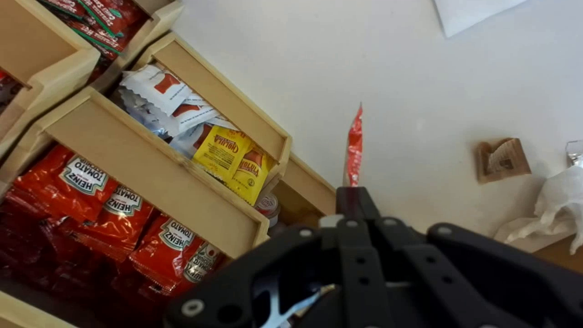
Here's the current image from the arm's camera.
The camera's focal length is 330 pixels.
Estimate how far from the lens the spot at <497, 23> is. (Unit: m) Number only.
0.279
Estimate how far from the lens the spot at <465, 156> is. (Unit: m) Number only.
0.357
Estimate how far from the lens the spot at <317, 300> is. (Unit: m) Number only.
0.093
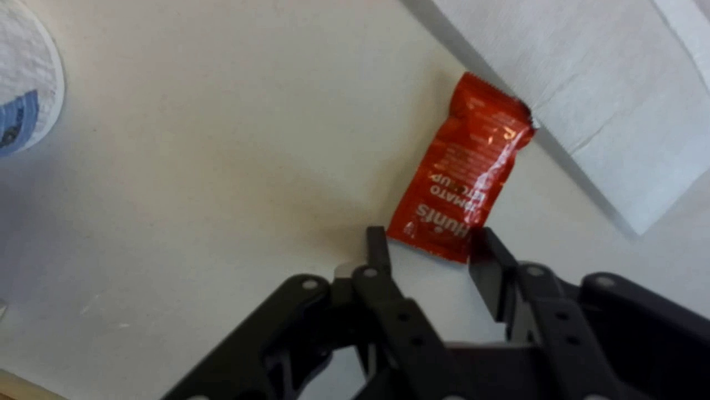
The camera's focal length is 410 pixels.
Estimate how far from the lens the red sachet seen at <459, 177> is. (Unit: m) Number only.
0.155
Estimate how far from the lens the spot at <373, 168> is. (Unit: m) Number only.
0.162
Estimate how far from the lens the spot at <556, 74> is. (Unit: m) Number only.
0.155
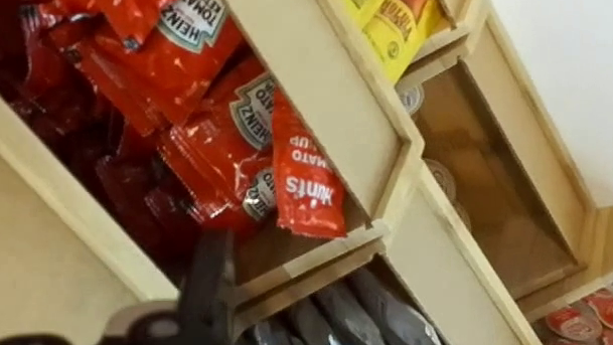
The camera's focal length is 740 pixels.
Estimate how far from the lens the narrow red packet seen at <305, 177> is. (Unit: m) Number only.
0.244
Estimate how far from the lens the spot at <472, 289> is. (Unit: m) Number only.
0.321
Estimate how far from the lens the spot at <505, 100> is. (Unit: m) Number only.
0.386
